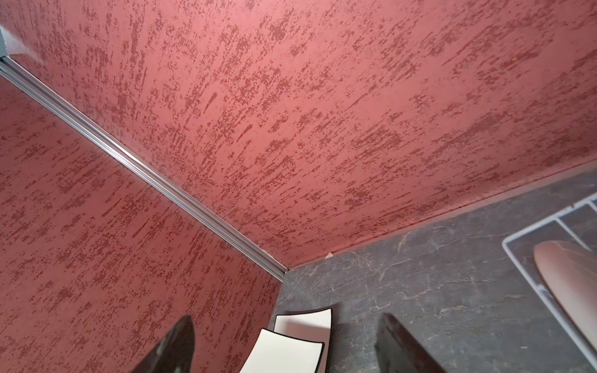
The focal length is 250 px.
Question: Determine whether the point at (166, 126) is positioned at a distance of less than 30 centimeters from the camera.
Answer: No.

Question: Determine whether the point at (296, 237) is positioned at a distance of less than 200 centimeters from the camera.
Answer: Yes.

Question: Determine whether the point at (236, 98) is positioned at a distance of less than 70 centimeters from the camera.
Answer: Yes.

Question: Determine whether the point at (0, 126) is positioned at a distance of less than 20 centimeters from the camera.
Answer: No.

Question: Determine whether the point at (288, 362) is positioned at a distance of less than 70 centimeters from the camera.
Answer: Yes.

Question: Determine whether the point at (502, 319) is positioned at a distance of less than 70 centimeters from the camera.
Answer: Yes.

